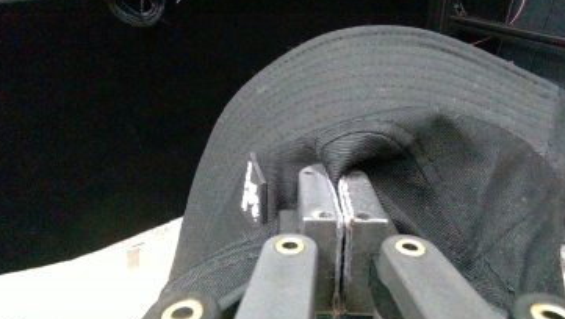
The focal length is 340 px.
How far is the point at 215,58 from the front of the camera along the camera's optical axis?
105.9cm

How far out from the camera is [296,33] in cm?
113.4

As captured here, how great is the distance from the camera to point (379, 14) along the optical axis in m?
1.240

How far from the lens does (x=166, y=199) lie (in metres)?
1.218

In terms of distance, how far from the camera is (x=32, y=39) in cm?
84.8

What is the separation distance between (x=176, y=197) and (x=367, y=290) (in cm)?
122.4

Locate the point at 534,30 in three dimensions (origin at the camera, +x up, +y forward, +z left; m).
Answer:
(0.418, 1.068, -0.815)

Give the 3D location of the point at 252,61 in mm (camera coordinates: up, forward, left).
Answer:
(318, 1116, 95)

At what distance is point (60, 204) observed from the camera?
3.520 ft

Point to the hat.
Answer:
(434, 127)

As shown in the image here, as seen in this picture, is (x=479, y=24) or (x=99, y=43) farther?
(x=479, y=24)

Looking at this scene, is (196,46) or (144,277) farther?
(196,46)

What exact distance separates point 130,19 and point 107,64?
5.62 inches

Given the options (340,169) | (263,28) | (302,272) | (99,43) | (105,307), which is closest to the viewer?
(302,272)

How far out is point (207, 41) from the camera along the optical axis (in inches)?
40.33

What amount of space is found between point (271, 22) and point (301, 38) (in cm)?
12.3

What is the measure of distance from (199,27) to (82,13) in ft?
0.951

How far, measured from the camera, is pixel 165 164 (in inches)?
45.44
